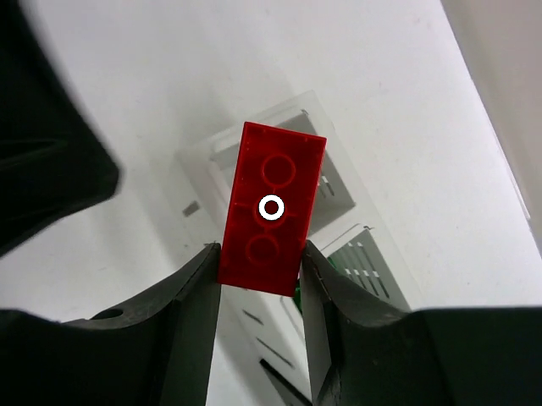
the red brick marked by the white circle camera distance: 12.6 cm
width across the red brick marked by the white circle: 3.1 cm
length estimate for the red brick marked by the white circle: 6.1 cm
